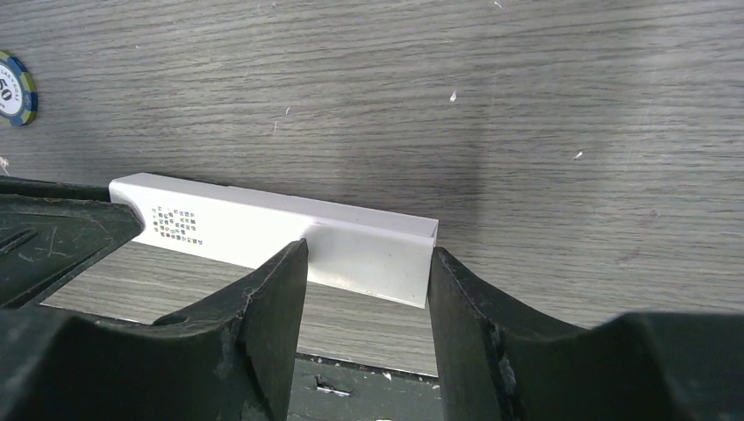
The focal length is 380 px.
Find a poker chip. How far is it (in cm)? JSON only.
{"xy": [19, 100], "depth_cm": 20.4}
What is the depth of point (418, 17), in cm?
13.8
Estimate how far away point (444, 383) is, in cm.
11.5
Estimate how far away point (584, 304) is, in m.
0.151
